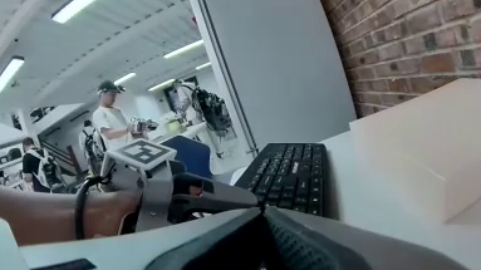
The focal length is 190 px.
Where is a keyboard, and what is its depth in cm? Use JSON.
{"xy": [289, 171], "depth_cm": 32.9}
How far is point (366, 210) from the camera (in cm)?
21.6
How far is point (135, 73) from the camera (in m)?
3.721
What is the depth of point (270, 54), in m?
0.804
